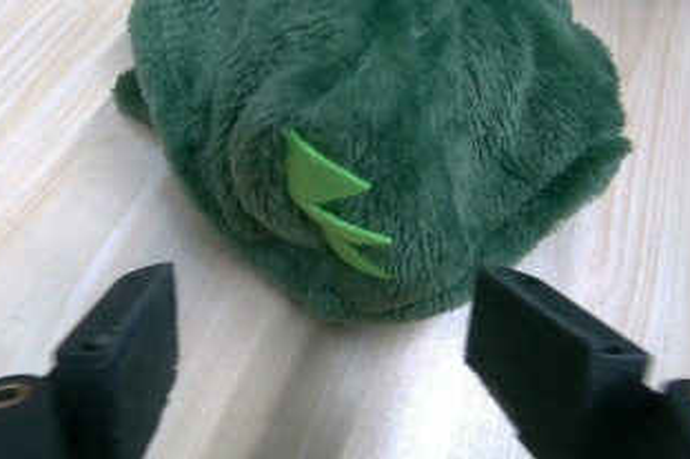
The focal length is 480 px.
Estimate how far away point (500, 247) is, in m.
0.135
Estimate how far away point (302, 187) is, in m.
0.119
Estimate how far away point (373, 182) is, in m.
0.117
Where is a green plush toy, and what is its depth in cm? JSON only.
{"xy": [387, 129], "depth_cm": 11.4}
